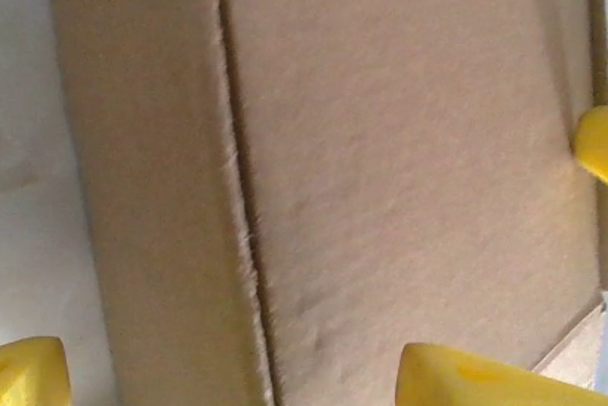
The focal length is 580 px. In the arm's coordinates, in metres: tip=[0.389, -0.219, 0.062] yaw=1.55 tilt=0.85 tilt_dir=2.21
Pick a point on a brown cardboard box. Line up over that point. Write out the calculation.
Brown cardboard box: pixel (318, 0)
Spot straight below the gripper: (215, 363)
Error right in the picture ≈ 0.012 m
Error up in the picture ≈ 0.060 m
Picture right, in the arm's axes = (cos(yaw), sin(yaw)) = (cos(1.55), sin(1.55)) = (0.021, 1.000)
Picture up, in the arm's axes = (-sin(yaw), cos(yaw)) = (-1.000, 0.021)
Move = error right × picture right + error up × picture up = 0.012 × (0.021, 1.000) + 0.060 × (-1.000, 0.021) = (-0.060, 0.013) m
New position = tip + move = (0.389, -0.219) + (-0.060, 0.013) = (0.329, -0.206) m
Distance to move = √((-0.060)² + 0.013²) = 0.061 m
Lined up before moving (within 0.02 m)? 0.061 ≥ 0.02, so no
